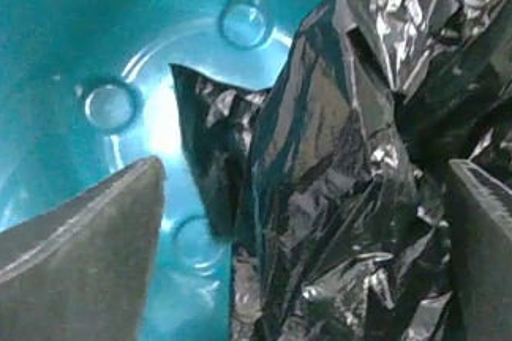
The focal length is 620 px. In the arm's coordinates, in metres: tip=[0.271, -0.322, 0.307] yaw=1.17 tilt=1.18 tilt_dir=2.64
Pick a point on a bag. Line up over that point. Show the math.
Bag: at (485, 73)
Spot straight below the gripper: (302, 174)
Error right in the image ≈ 0.035 m
Error up in the image ≈ 0.018 m
Image right, in the arm's axes = (cos(yaw), sin(yaw)) = (cos(1.17), sin(1.17)) = (0.390, 0.921)
Image up, in the arm's axes = (-sin(yaw), cos(yaw)) = (-0.921, 0.390)
Move = error right * image right + error up * image up = 0.035 * (0.390, 0.921) + 0.018 * (-0.921, 0.390) = (-0.003, 0.039) m
Target = tip + move = (0.271, -0.322) + (-0.003, 0.039) = (0.268, -0.283) m
Length of the move = sqrt((-0.003)^2 + 0.039^2) = 0.039 m
Lined up before the move (within 0.02 m)? 0.039 >= 0.02, so no
